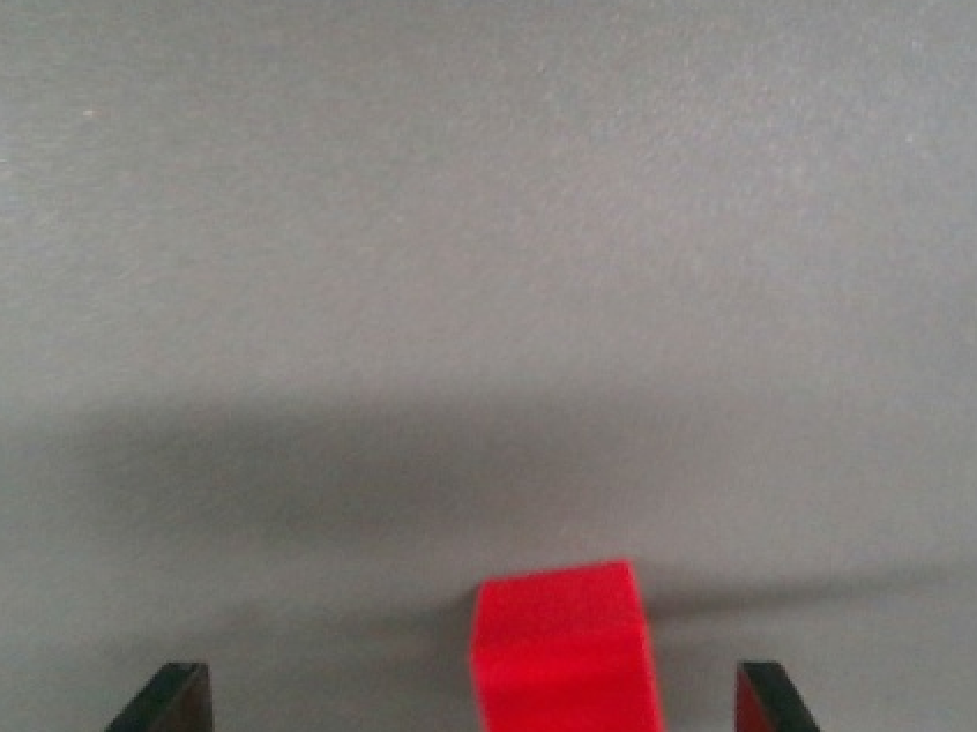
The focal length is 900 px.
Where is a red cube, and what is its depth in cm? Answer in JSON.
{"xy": [562, 647], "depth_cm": 17.2}
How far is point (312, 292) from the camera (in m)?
0.20
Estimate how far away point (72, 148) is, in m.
0.20
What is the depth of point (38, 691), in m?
0.21
